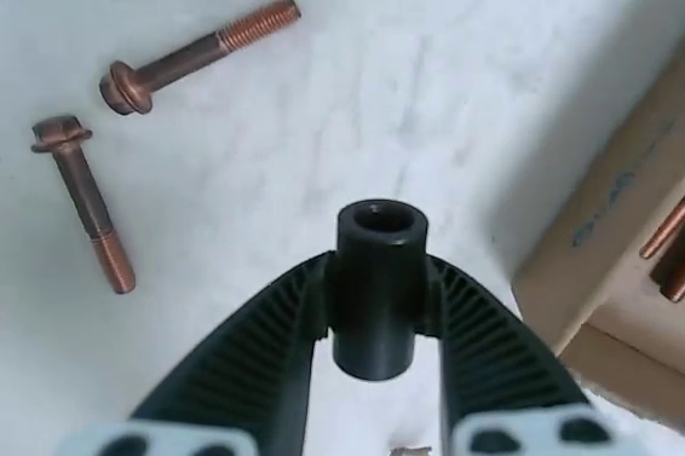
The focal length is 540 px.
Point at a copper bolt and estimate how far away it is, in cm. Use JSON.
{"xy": [127, 86], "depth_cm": 19.0}
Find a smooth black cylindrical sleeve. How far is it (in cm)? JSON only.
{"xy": [378, 272], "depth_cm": 11.7}
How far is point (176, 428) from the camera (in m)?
0.075
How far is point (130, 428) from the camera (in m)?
0.075
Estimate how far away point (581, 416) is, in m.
0.079
